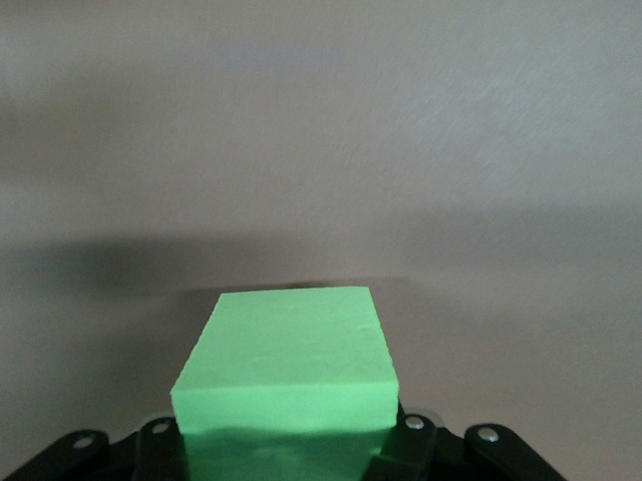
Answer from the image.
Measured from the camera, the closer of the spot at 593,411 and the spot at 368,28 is the spot at 368,28.
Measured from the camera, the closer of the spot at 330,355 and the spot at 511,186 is the spot at 330,355.
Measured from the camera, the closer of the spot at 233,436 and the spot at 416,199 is the spot at 233,436.
